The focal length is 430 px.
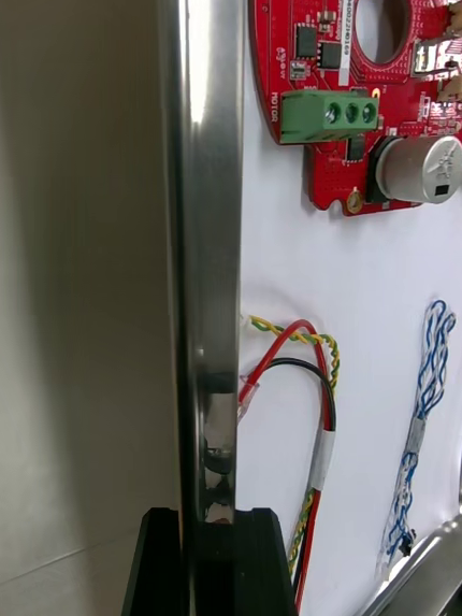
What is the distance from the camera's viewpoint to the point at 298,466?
206 mm

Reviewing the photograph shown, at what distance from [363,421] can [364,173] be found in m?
0.133

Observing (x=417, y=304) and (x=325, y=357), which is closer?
(x=325, y=357)

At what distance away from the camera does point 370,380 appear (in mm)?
223

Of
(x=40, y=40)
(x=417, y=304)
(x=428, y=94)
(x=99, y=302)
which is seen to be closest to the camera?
(x=40, y=40)

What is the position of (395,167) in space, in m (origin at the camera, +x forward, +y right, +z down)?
(0.160, 0.061, -0.052)

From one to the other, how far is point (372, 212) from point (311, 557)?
0.637 ft

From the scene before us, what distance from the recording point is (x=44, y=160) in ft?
0.317

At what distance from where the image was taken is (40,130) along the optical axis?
0.310 feet

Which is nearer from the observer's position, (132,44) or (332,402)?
(132,44)

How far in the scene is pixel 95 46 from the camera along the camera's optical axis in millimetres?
96

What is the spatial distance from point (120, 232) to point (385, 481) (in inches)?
9.50

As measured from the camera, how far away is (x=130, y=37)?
0.328 feet

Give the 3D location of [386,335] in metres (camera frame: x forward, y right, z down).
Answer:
(0.220, 0.079, 0.014)

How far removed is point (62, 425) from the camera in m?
0.118

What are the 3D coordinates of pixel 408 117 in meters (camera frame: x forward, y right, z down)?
(0.170, 0.070, -0.075)

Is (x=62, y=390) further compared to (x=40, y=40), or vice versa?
(x=62, y=390)

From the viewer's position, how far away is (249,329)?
0.157 meters

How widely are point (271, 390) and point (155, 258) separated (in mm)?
84

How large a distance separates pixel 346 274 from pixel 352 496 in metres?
0.143

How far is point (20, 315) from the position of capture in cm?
10.3

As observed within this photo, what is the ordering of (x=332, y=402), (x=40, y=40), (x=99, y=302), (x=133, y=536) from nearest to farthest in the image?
(x=40, y=40) → (x=99, y=302) → (x=133, y=536) → (x=332, y=402)

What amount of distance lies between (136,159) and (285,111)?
5.4 cm
